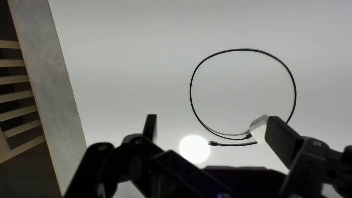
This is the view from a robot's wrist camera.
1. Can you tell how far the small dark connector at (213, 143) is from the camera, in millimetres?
Somewhere near 584 mm.
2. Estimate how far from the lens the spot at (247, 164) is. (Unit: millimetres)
Its depth is about 581 mm.
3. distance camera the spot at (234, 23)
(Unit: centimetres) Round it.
Roughly 49 cm.
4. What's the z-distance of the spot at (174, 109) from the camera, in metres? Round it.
The spot at (174, 109) sits about 0.59 m away.
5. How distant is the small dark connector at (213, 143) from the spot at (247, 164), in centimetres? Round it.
I get 11 cm.
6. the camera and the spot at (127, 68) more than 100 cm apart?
no
